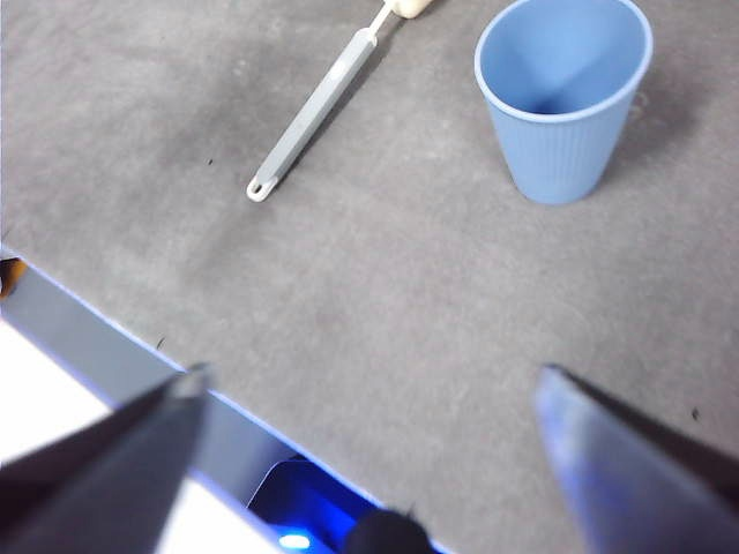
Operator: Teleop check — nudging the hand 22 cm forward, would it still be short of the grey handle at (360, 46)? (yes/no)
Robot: yes
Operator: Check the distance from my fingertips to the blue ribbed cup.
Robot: 25.0 cm
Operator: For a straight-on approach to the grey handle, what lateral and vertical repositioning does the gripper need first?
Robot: left 1.3 cm, up 9.2 cm
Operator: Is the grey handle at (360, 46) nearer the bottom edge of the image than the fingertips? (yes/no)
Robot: no
